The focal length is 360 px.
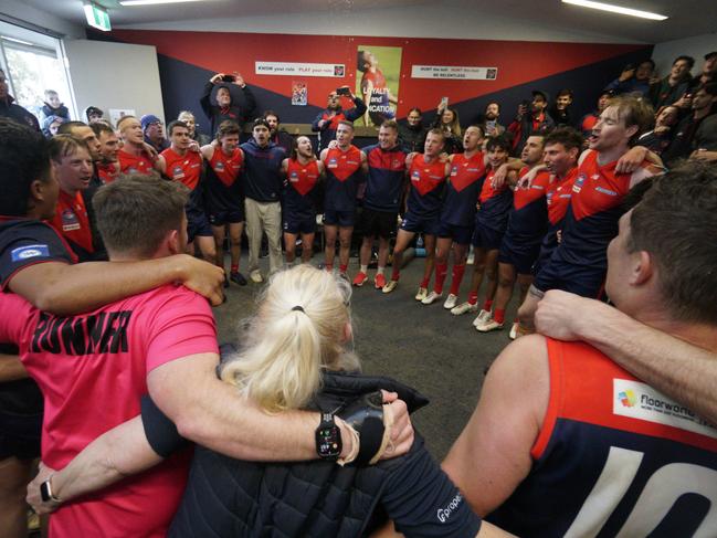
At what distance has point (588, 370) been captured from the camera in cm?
67

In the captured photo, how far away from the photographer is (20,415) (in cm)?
118

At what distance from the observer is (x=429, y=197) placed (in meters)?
3.90

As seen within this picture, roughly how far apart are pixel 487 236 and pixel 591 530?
9.82 feet

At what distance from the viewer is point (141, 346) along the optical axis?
0.86 metres

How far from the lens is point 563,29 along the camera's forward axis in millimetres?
6910

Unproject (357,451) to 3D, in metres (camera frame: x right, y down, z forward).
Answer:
(0.00, 0.33, 0.66)

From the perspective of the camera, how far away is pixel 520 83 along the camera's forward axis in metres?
7.20

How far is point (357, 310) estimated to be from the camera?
12.2 ft

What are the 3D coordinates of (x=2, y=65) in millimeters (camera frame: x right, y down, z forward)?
(-5456, -3118, 5574)

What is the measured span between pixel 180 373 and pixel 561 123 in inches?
309

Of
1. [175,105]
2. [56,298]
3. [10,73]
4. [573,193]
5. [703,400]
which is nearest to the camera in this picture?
[703,400]

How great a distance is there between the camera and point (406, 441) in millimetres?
713

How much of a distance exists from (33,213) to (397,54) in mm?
7356

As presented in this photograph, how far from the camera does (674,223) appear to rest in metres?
0.67

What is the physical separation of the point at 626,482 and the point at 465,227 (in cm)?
320

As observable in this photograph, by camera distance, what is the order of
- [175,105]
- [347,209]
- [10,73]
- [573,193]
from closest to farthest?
[573,193], [347,209], [10,73], [175,105]

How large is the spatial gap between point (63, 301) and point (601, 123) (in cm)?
288

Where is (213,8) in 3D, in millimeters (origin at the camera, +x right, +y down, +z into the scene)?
(-2549, -4593, 6402)

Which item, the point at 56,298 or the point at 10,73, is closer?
the point at 56,298

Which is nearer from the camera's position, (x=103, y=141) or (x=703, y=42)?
(x=103, y=141)

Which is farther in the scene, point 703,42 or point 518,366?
point 703,42

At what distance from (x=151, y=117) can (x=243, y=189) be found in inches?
59.3
